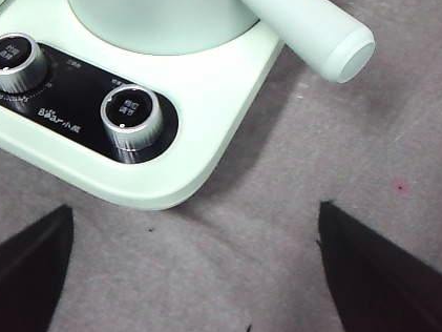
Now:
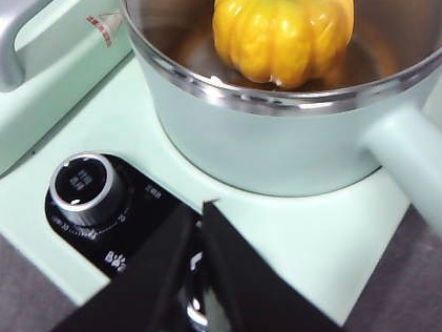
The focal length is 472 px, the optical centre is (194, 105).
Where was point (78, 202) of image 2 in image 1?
[8, 68]
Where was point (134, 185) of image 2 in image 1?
[57, 61]
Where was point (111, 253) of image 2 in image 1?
[43, 109]
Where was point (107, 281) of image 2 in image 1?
[41, 127]
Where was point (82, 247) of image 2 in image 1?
[16, 109]
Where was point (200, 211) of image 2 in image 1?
[113, 72]
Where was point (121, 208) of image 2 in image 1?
[47, 78]
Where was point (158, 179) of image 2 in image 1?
[76, 54]
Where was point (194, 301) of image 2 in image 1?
[112, 120]
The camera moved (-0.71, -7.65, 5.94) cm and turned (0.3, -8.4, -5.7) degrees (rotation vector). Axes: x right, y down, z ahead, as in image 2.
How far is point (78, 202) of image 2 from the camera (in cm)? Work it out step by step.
Same point in image 1: (8, 68)
Lens distortion: small
Without the rotation = (8, 68) rotated by (-0.3, 8.4, 5.7) degrees = (88, 58)
Disparity in y = 58 - 202 = -144 px
Pixels from centre = 58 - 105 = -47 px
Depth = (focal length * move down - pixels from centre * move ahead) / disparity = (472 * (-7.65) - (-47) * 5.94) / (-144) = (-3610.8 - (-279.18)) / (-144) = -3331.62 / (-144) = 23.1 cm
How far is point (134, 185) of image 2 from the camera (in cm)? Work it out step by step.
Same point in image 1: (57, 61)
Lens distortion: small
Without the rotation = (57, 61) rotated by (-0.3, 8.4, 5.7) degrees = (134, 55)
Disparity in y = 55 - 185 = -130 px
Pixels from centre = 55 - 105 = -50 px
Depth = (focal length * move down - pixels from centre * move ahead) / disparity = (472 * (-7.65) - (-50) * 5.94) / (-130) = (-3610.8 - (-297)) / (-130) = -3313.8 / (-130) = 25.5 cm
